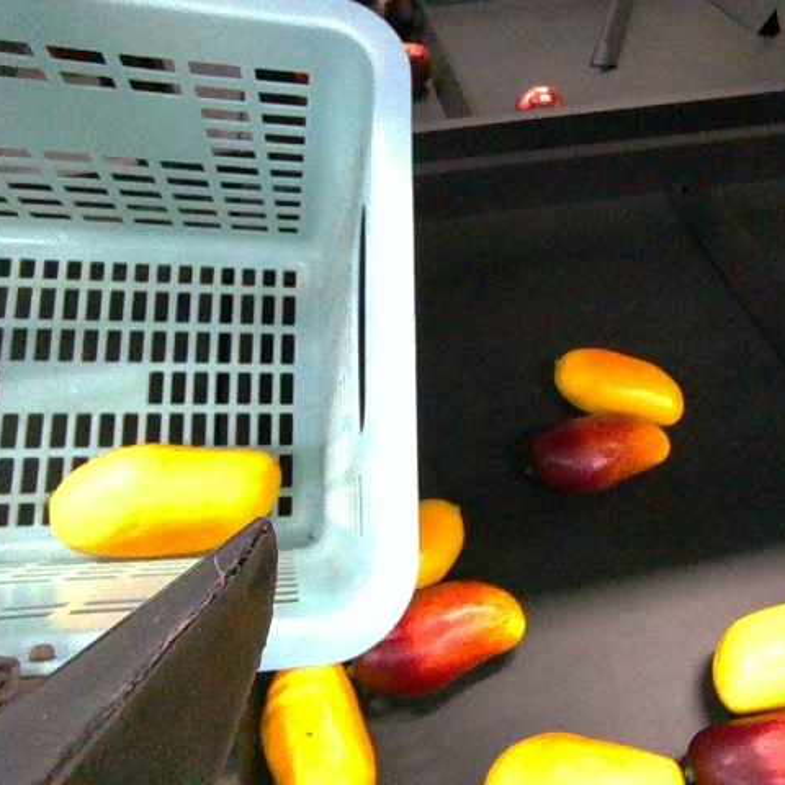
Operator: If this photo were flipped top-to-bottom, on which side would the yellow mango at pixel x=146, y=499 appear, right or left?
Robot: left
Operator: Is the gripper's left side, from the camera's view, the side facing the yellow mango?
Robot: yes
